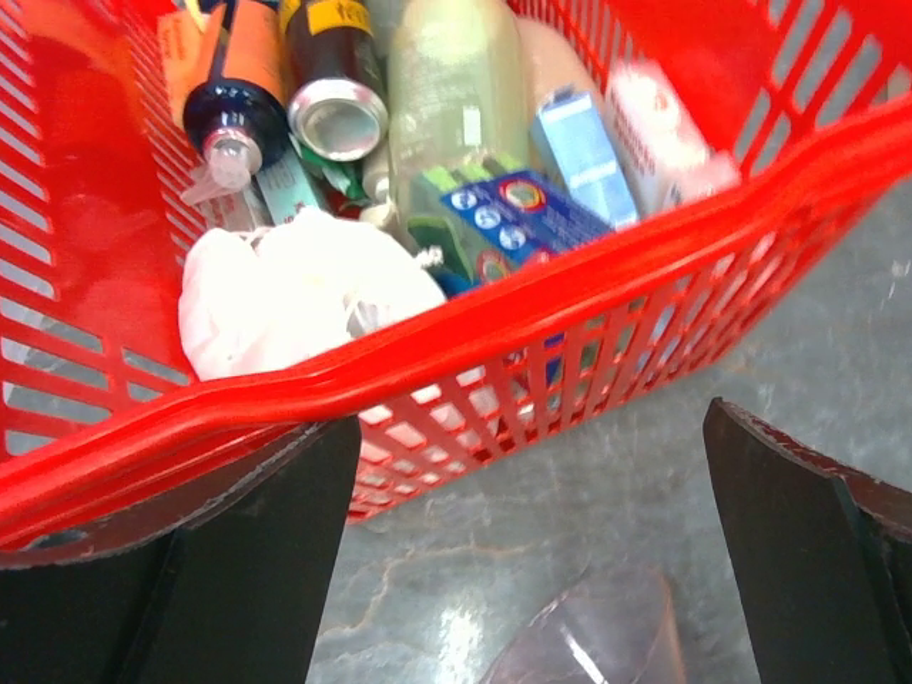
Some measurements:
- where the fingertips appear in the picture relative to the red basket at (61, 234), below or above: Below
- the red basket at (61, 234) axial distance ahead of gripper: 0.11 m
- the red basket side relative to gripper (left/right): Left
